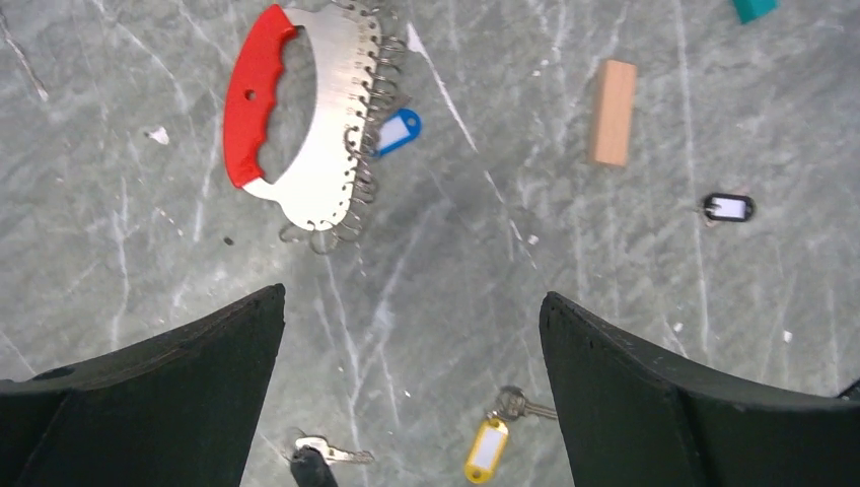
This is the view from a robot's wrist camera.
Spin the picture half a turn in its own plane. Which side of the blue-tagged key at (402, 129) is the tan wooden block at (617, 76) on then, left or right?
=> left
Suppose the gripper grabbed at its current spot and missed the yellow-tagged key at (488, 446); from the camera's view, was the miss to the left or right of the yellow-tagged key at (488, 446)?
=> left
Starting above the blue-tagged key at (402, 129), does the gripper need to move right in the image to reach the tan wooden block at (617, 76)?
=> yes
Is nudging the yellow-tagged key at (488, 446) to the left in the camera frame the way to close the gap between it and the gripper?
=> yes
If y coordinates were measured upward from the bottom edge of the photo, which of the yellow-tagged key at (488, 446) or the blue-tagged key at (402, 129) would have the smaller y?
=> the yellow-tagged key
